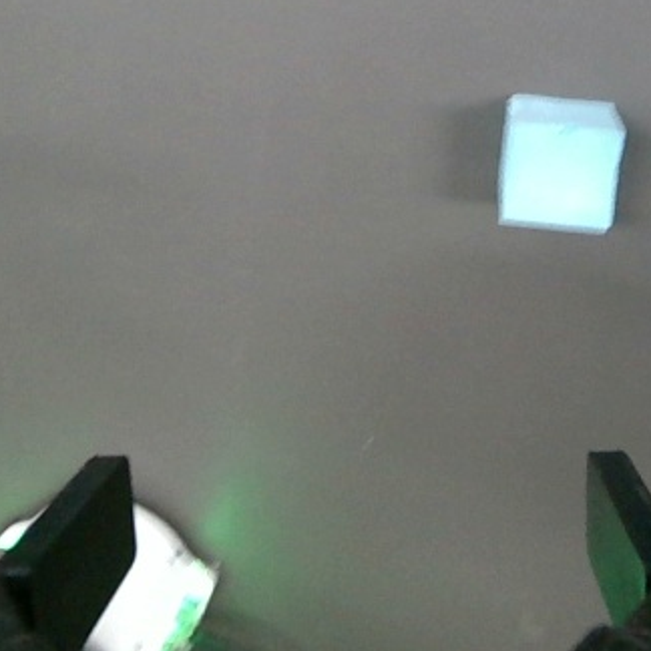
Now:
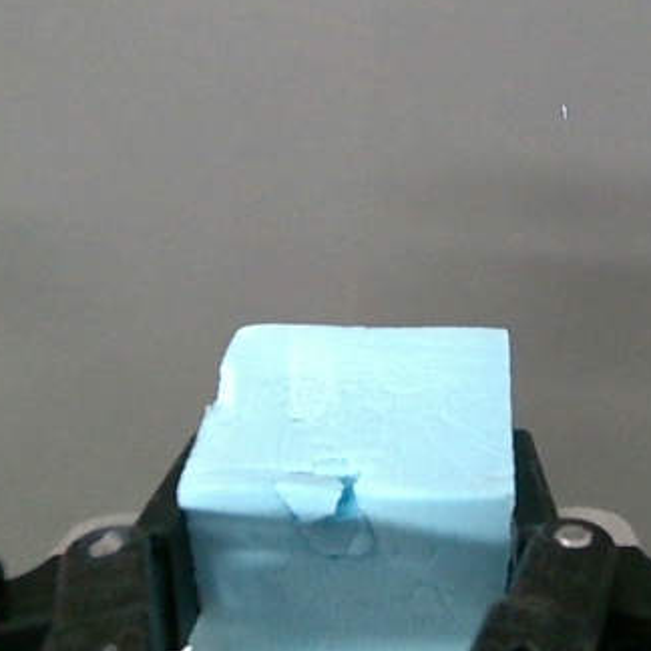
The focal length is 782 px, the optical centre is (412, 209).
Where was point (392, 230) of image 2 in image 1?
[299, 84]
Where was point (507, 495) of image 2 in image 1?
moved
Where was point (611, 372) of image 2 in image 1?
[536, 269]
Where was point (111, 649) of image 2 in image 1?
on the gripper
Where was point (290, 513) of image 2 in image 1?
out of view
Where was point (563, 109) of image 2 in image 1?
out of view
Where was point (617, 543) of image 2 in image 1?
on the gripper
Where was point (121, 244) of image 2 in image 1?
[6, 75]
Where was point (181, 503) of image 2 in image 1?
on the gripper
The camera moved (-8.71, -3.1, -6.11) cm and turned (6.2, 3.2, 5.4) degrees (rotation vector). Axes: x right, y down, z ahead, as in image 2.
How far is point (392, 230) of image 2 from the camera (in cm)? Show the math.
In image 1: (299, 84)
Lens distortion: small
Without the rotation = (299, 84) rotated by (-6.2, -3.2, -5.4) degrees = (248, 182)
Parallax in x = 248 − 392 = -144 px
Pixels from centre = 248 − 412 = -164 px
Depth = (focal length × move right − pixels from centre × move ahead) / parallax = (782 × (-8.71) − (-164) × (-6.11)) / (-144) = (-6811.22 − 1002.04) / (-144) = -7813.26 / (-144) = 54.3 cm
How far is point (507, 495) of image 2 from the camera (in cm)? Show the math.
In image 1: it moved, so can't triangulate
Depth by eye ≈ 12.1 cm
